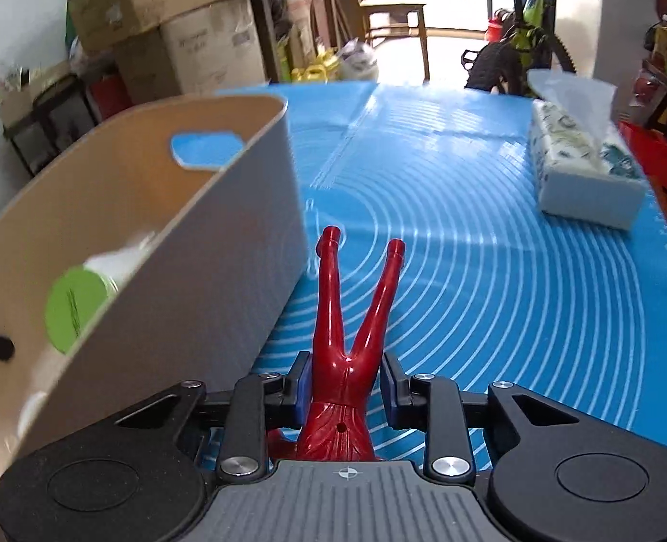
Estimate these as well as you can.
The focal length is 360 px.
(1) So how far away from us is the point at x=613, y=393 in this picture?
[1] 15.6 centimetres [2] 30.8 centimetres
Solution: 1
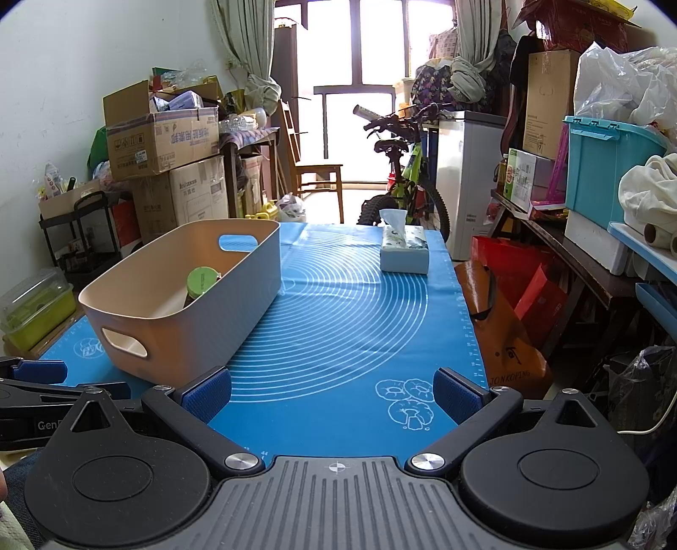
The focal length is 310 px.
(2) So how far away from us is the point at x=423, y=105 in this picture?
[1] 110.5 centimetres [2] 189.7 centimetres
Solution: 2
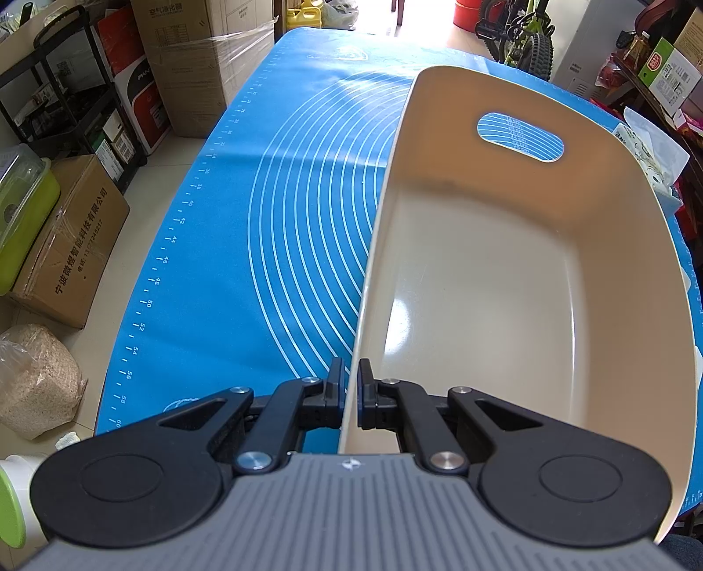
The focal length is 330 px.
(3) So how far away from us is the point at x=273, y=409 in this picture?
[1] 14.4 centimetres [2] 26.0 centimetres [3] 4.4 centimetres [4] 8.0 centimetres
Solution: 4
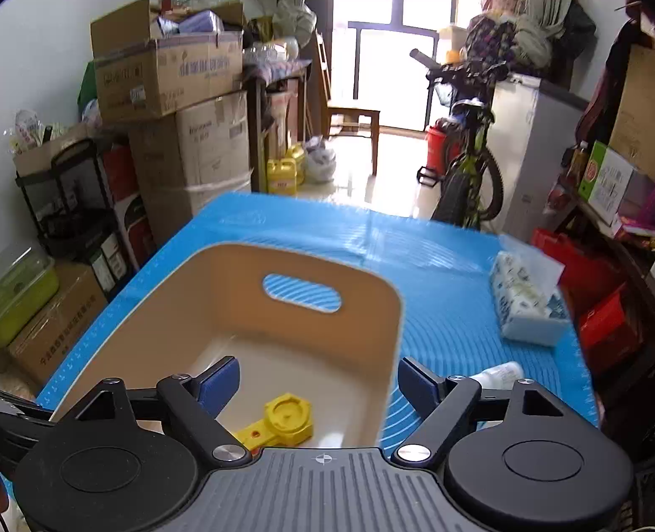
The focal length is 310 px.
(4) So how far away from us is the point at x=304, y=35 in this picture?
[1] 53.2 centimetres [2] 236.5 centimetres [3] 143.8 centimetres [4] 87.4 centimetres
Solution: 3
